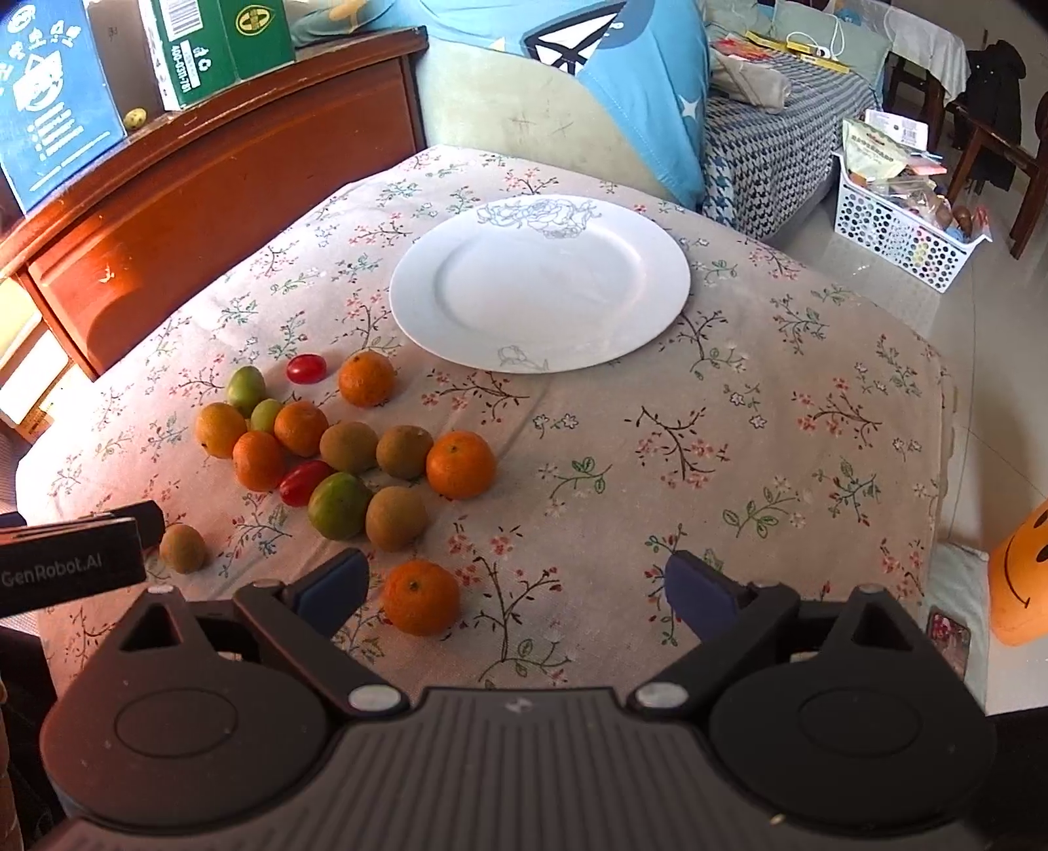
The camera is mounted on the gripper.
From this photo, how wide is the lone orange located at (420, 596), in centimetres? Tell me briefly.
The lone orange located at (420, 596) measures 3.2 cm across.

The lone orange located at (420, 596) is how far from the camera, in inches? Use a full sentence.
The estimated depth of the lone orange located at (420, 596) from the camera is 7.2 in.

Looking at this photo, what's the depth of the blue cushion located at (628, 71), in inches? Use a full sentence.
From the viewpoint of this photo, the blue cushion located at (628, 71) is 11.9 in away.

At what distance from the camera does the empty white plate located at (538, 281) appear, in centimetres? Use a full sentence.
The empty white plate located at (538, 281) has a depth from the camera of 32.4 cm.

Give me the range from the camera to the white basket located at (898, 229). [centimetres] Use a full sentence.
The camera is separated from the white basket located at (898, 229) by 80.4 cm.

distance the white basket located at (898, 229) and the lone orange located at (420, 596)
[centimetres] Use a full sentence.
As the crow flies, the white basket located at (898, 229) to the lone orange located at (420, 596) is 125.5 cm.

